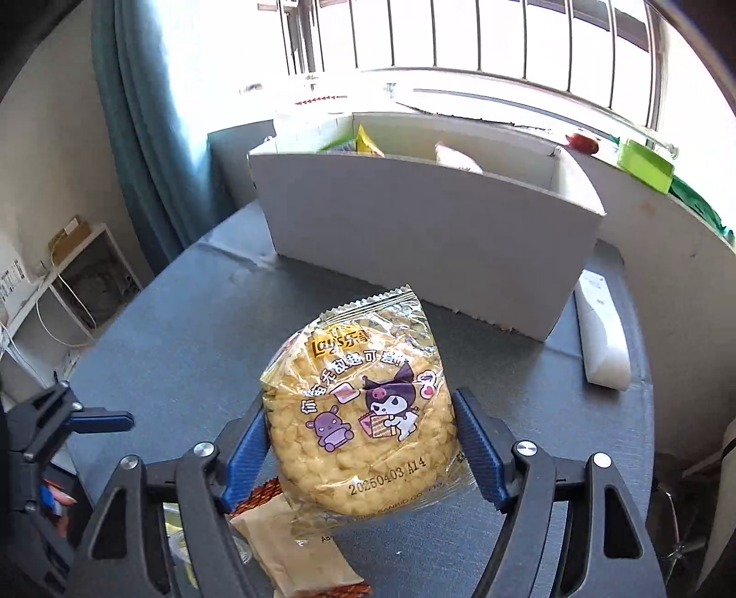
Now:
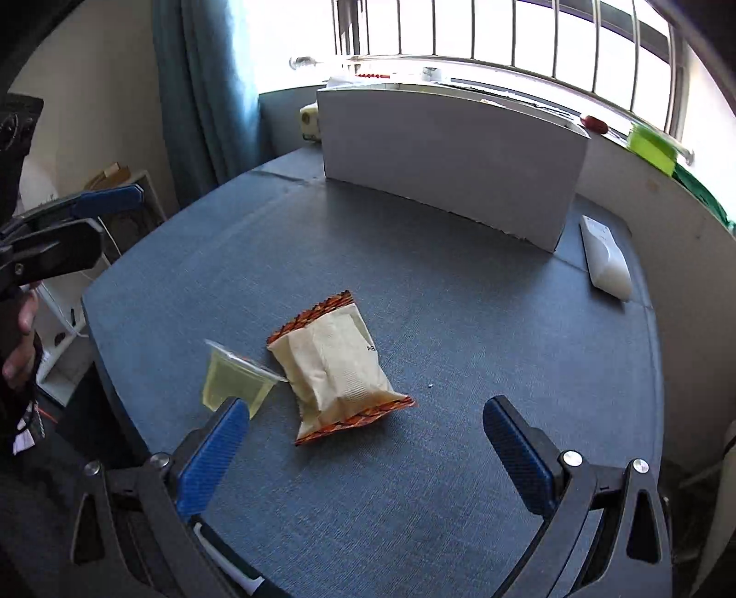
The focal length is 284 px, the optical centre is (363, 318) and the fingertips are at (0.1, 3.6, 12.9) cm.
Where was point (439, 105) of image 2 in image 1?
[395, 173]
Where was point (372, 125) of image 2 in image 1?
[317, 199]
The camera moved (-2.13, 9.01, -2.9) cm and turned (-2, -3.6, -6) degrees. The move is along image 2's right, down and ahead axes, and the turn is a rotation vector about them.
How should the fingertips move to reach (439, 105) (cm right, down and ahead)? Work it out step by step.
In image 1: (395, 173)
Lens distortion: too large to triangulate
Depth by eye ≈ 18.8 cm
Right of the camera ≈ 6.6 cm
Down from the camera ≈ -18.5 cm
From the fingertips = (right, down, depth) - fingertips = (6.6, -18.5, 18.8) - (0.1, 3.6, 12.9) = (6.5, -22.1, 5.9) cm
Between the fingers? no
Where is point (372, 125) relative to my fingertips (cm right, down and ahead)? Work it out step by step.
In image 1: (317, 199)
Lens distortion: too large to triangulate
Depth by eye ≈ 24.3 cm
Right of the camera ≈ 1.0 cm
Down from the camera ≈ -20.0 cm
From the fingertips = (right, down, depth) - fingertips = (1.0, -20.0, 24.3) - (0.1, 3.6, 12.9) = (0.9, -23.6, 11.4) cm
Between the fingers? no
